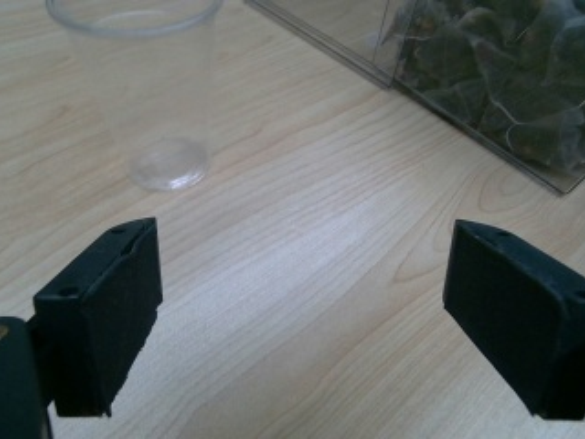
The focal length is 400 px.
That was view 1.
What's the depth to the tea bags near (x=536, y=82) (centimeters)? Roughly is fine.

Approx. 23 centimeters

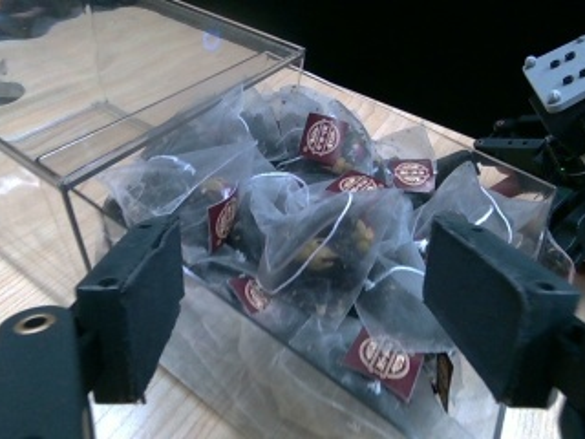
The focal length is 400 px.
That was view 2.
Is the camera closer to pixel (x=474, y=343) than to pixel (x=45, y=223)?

Yes

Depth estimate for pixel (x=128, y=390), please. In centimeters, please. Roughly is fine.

Approx. 7 centimeters

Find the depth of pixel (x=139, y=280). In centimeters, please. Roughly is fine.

Approx. 7 centimeters

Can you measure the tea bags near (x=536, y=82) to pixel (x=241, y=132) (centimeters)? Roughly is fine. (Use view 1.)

Approx. 17 centimeters

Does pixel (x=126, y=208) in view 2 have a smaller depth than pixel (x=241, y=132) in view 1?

Yes

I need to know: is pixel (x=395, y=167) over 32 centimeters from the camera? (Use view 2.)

No

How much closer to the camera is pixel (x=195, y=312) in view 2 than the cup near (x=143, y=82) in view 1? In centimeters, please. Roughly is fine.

2 centimeters

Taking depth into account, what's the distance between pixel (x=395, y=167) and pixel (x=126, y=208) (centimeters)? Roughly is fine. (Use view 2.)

Approx. 13 centimeters

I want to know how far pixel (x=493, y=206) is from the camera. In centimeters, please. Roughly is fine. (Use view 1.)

Approx. 23 centimeters

